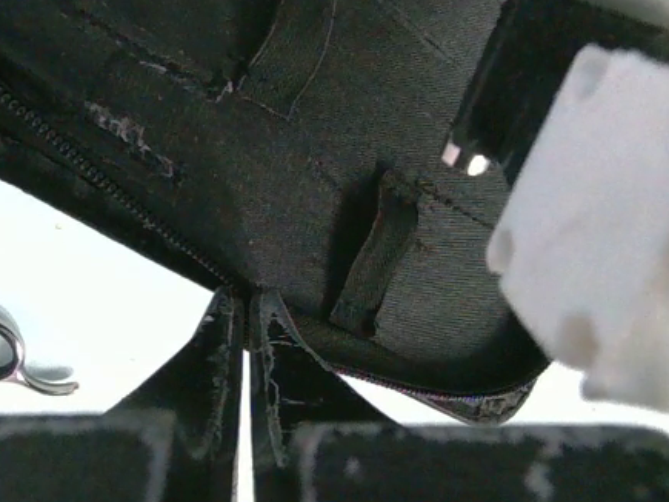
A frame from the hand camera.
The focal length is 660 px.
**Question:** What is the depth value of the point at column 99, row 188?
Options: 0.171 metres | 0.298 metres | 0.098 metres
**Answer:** 0.171 metres

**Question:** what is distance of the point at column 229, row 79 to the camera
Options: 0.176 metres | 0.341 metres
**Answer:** 0.176 metres

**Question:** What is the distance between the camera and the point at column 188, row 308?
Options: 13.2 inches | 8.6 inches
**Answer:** 8.6 inches

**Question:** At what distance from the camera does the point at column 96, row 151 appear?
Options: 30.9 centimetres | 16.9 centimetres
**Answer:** 16.9 centimetres

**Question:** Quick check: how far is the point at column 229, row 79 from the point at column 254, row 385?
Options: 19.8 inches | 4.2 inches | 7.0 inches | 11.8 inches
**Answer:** 4.2 inches

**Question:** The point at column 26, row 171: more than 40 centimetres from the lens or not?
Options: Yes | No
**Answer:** No

